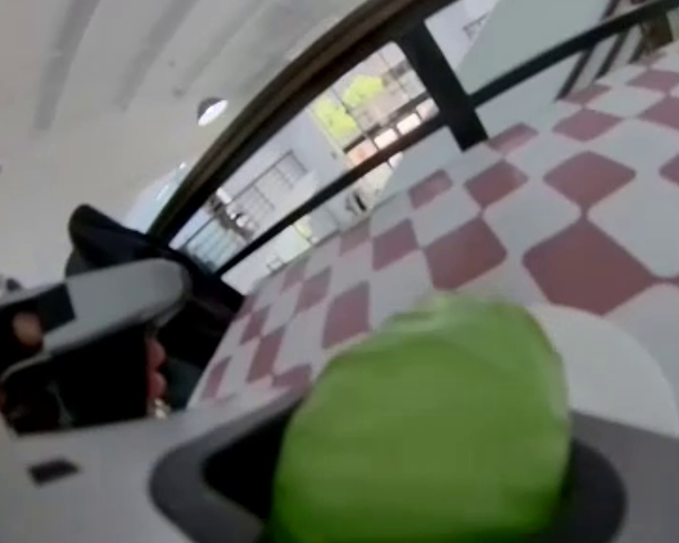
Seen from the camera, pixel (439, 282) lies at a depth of 238 mm.
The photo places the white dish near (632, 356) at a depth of 89 mm.
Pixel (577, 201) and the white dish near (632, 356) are 147 mm apart.
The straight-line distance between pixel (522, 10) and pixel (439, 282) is 2069 mm.
